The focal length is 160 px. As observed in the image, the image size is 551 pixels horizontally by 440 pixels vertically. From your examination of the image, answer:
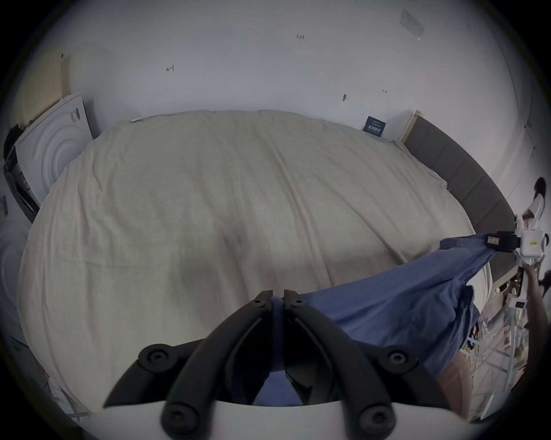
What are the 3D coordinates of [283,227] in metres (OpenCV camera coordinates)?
(0.014, 0.012, 0.280)

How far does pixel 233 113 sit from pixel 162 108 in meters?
0.475

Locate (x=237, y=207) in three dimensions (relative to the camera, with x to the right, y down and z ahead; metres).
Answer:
(-0.069, -0.023, 0.288)

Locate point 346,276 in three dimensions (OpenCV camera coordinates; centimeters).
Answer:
(11.7, 9.3, 24.5)

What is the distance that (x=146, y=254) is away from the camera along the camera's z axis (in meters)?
0.203

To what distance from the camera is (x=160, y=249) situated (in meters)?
0.214

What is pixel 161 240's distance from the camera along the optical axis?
0.731ft

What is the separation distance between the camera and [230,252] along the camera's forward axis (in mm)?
235

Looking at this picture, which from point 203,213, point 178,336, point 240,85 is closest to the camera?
point 178,336

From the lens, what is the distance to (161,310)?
0.164 m

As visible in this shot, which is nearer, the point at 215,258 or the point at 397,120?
the point at 215,258

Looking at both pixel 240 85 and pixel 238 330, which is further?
pixel 240 85

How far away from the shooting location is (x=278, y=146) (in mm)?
461

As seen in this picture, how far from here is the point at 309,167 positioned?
1.360ft

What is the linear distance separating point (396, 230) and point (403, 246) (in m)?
0.045

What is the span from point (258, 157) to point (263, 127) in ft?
0.788

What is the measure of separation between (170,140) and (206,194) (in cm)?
31.5

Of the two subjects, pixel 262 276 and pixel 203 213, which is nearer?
pixel 262 276

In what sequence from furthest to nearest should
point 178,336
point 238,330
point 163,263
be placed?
point 163,263, point 178,336, point 238,330

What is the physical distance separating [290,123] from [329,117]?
0.400 meters

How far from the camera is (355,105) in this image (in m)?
0.775

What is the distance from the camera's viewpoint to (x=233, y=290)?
7.99 inches
